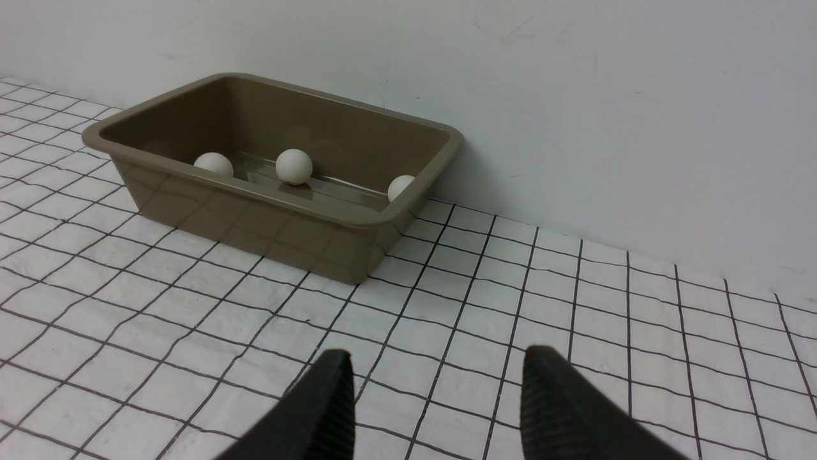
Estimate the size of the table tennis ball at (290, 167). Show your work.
Actual size ≈ 3.8 cm
Opposite edges: (275, 167), (312, 167)
Size in pixels = 312 − 275 = 37 px
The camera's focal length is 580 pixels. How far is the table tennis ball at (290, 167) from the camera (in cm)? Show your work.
Distance = focal length × actual size ÷ size in pixels = 580 × 3.8 ÷ 37 = 59.6 cm
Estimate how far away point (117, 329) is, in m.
0.41
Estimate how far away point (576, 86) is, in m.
0.53
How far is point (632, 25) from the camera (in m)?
0.50
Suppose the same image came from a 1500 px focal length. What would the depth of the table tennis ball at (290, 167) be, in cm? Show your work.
Distance = focal length × actual size ÷ size in pixels = 1500 × 3.8 ÷ 37 = 154.1 cm
